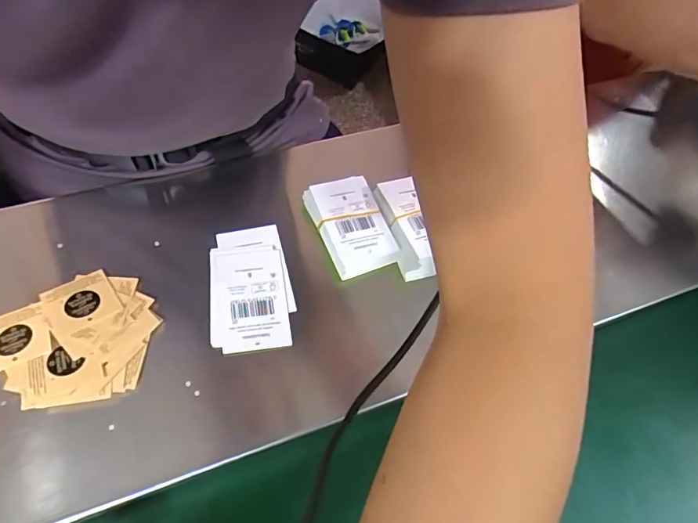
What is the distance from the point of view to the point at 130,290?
323 millimetres

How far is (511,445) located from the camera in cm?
15.9

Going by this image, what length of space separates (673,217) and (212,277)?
1.703ft

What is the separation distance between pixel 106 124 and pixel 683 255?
607 millimetres

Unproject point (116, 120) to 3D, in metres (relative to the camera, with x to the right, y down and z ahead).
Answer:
(-0.162, -0.098, 0.309)

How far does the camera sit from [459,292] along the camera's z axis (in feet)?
0.58

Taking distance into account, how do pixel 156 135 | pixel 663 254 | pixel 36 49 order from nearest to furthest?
pixel 36 49
pixel 156 135
pixel 663 254

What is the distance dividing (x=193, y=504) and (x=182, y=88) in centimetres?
25.9

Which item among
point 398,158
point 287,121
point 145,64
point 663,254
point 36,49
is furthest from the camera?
point 398,158

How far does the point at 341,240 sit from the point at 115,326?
0.17 m

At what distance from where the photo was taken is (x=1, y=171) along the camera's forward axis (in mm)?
427

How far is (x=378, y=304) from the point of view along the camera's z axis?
0.55 meters

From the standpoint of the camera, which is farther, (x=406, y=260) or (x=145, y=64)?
(x=406, y=260)

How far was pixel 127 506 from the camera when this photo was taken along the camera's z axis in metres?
0.29

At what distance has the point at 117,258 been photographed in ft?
1.47

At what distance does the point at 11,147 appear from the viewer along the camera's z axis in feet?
1.29

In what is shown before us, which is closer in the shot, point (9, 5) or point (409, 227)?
point (9, 5)

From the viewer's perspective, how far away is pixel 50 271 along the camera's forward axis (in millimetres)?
480

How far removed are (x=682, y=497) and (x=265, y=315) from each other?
318 millimetres

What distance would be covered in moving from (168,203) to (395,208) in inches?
8.02

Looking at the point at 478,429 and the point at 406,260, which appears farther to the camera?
the point at 406,260

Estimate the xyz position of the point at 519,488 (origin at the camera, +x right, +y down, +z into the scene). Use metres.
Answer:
(0.057, 0.076, 0.157)

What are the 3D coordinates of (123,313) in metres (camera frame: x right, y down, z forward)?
(-0.157, 0.036, 0.310)
